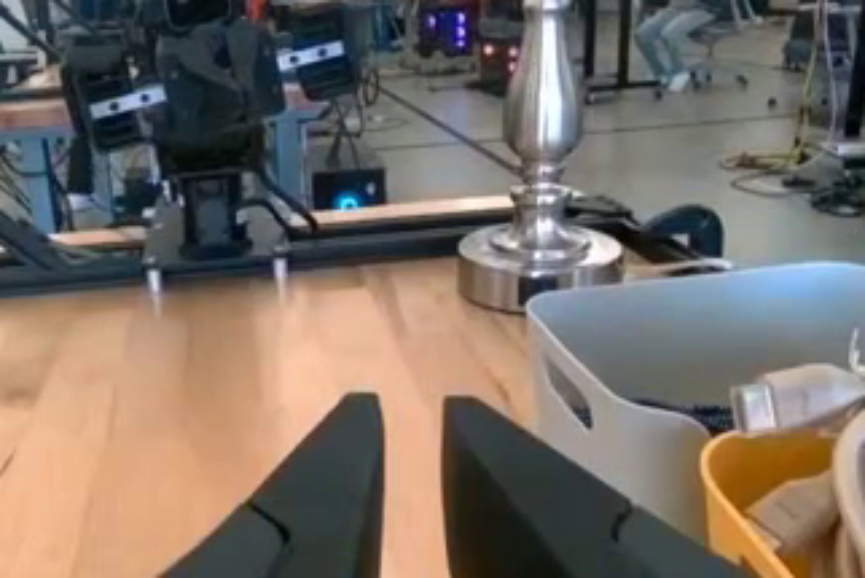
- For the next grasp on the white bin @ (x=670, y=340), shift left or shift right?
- Right.
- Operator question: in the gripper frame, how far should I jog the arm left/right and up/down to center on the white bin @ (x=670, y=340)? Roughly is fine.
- Right: 17 centimeters, down: 13 centimeters.
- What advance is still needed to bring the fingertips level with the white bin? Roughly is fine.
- 33 centimeters.
